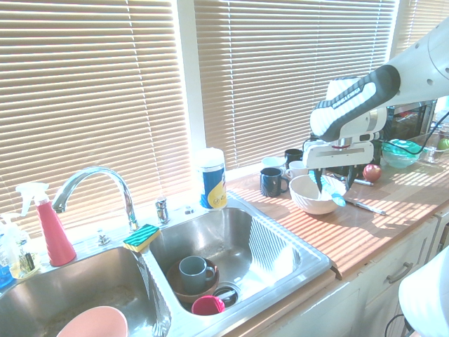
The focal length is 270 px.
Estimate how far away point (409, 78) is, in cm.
44.3
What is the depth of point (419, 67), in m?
0.429
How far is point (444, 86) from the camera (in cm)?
42.0
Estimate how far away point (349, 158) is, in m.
0.795
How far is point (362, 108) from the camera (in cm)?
51.8
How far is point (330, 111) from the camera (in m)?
0.597
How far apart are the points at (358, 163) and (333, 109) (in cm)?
29.0
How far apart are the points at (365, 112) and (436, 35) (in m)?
0.159
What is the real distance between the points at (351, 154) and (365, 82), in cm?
33.1
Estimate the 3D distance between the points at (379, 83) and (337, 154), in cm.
33.9
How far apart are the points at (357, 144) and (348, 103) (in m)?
0.260
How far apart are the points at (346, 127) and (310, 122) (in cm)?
8.3
